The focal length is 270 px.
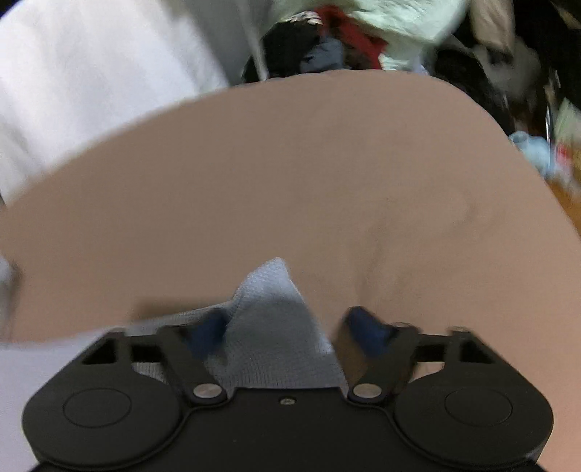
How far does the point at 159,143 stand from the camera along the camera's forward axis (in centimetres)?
30.1

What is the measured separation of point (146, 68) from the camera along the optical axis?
0.485m

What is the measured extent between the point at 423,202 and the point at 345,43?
0.635m

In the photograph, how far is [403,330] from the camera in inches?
3.50

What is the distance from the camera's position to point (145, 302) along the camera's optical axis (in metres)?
0.195

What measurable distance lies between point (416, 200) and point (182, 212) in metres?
0.203

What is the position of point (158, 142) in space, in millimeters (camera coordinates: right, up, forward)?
(-162, 143, 304)

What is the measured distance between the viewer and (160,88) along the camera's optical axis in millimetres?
529

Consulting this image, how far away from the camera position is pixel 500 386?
1.88 inches

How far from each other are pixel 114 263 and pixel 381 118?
1.040 feet

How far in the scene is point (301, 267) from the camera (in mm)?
192

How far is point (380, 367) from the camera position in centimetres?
6.7

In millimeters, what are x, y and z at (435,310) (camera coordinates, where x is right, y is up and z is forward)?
(100, -38, 161)

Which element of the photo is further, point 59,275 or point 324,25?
point 324,25

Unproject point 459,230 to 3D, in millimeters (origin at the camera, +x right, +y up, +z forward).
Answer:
(140, 19, 189)

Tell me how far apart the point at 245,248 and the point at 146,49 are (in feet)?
2.041

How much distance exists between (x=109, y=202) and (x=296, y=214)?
21.8 cm

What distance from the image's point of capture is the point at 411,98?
11.19 inches

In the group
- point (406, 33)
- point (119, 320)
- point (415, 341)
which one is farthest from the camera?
point (406, 33)

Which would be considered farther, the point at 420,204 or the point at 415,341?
the point at 420,204

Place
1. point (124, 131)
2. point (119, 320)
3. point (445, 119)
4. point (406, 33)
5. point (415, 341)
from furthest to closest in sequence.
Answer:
point (406, 33)
point (124, 131)
point (445, 119)
point (119, 320)
point (415, 341)

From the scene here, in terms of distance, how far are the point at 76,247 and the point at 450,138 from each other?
1.424ft

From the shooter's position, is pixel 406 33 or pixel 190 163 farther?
pixel 406 33
